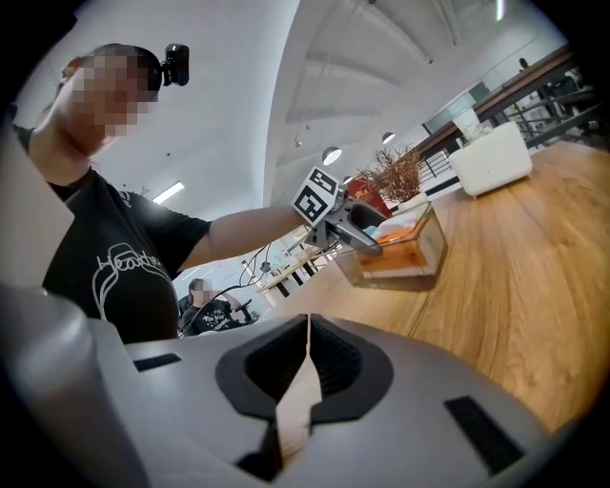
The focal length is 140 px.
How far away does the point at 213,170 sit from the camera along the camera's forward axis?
9.392ft

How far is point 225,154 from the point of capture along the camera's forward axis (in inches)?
107.69

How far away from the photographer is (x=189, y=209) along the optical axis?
10.032 ft

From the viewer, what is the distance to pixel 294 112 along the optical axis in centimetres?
259.0

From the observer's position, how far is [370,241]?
9.78 inches

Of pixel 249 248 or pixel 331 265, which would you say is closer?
pixel 249 248

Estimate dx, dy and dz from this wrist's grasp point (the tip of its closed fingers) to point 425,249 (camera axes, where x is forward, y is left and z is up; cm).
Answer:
(6.6, -18.0, 4.4)

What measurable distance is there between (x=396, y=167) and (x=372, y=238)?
30.1 cm

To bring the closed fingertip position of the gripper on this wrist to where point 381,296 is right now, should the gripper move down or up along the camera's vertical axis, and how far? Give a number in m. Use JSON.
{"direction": "down", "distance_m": 0.048}

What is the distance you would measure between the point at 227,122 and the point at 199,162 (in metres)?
1.05

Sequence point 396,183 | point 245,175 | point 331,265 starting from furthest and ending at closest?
point 245,175 → point 331,265 → point 396,183

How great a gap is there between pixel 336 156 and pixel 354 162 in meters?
3.79

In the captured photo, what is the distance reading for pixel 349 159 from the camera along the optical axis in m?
5.83

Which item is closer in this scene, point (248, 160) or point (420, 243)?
point (420, 243)

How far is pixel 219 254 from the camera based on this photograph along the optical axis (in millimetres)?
327

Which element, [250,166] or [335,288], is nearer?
[335,288]

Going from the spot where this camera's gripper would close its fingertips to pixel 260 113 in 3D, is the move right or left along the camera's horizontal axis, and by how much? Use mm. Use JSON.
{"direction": "left", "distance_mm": 510}

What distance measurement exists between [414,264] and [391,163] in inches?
14.19

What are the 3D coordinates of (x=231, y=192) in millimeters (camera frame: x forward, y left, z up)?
(3384, 1939, 1330)

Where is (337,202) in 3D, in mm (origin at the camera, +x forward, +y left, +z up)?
(267, -62, 78)

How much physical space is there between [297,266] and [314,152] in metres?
4.44

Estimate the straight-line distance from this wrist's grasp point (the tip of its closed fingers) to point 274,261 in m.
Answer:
3.50

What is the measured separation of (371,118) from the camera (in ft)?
13.04

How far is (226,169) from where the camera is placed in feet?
10.19

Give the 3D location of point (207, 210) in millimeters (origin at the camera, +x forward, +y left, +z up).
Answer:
(3281, 2566, 861)

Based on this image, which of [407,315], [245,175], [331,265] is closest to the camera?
[407,315]

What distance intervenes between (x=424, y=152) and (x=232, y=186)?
3946mm
